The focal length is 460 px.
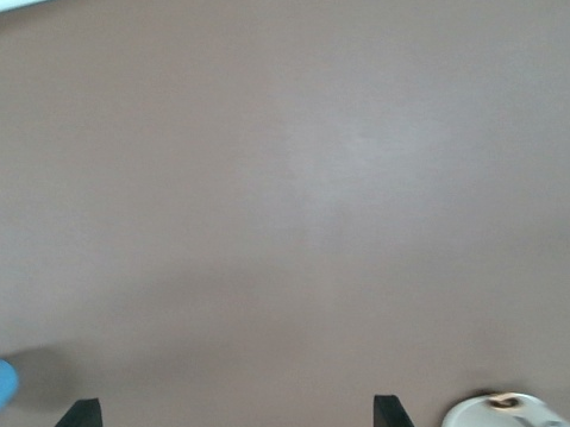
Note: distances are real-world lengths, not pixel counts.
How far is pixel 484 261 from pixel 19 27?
0.648 meters

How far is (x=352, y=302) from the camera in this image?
22.80 inches

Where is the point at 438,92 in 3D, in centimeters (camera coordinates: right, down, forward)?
(18.8, -14.9, 57.9)

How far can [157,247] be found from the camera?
57.4 centimetres

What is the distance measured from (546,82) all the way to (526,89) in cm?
2.6

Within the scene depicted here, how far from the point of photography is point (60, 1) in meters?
0.567

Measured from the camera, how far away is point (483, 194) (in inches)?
22.87

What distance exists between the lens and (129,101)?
0.571 metres

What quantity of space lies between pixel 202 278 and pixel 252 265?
0.215ft

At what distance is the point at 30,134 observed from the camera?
56.9 centimetres

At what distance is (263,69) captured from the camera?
574mm

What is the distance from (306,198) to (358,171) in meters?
0.072

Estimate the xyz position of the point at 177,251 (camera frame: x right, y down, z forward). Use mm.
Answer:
(-135, 48, 575)

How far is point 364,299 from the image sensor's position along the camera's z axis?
57.9 centimetres

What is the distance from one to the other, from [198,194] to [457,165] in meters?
0.324

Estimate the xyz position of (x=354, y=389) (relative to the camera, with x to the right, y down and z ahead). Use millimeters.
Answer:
(88, 225, 580)

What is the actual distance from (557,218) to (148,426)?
584 mm

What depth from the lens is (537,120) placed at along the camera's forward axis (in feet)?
1.907
